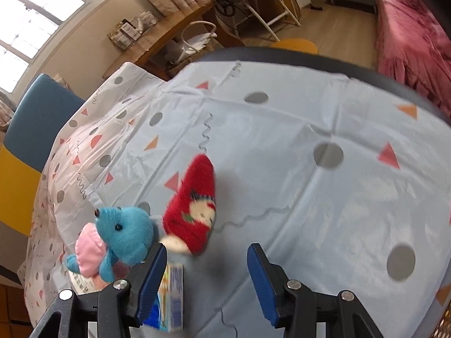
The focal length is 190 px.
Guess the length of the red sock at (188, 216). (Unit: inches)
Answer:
About 3.7 inches.
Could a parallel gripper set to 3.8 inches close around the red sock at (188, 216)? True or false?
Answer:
True.
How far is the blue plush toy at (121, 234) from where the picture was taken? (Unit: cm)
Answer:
About 18.9 centimetres.
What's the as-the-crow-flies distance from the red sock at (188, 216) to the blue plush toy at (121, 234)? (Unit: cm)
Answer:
About 7.9 centimetres.
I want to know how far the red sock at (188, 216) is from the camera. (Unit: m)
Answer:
About 0.178 metres.
